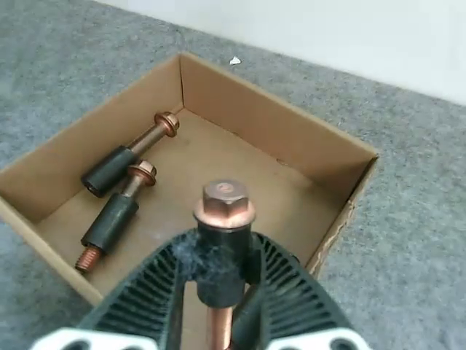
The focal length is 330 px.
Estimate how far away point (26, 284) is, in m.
0.185
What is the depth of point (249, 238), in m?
0.108
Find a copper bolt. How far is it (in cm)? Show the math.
Location: (226, 207)
Endpoints: (224, 180), (224, 228)
Size in pixels = 228 - 180 = 48 px
True size ≈ 1.5 cm
Depth = focal length × true size / size in pixels = 330 × 1.5 / 48 = 10.3 cm
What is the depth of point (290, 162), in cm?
23.8
